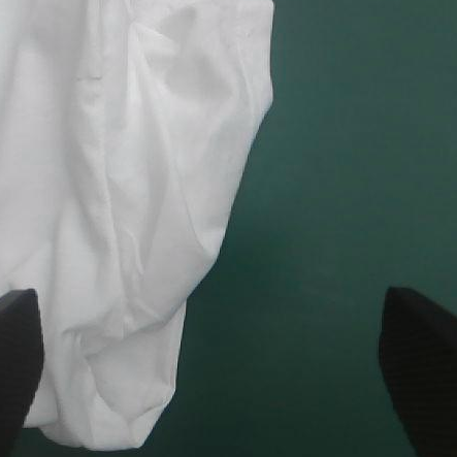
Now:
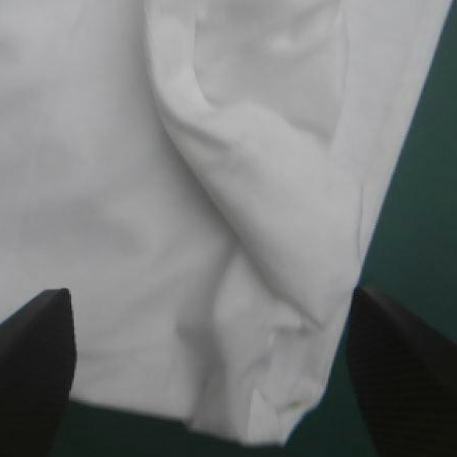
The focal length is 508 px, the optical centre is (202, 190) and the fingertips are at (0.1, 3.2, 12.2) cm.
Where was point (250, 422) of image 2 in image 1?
[93, 429]
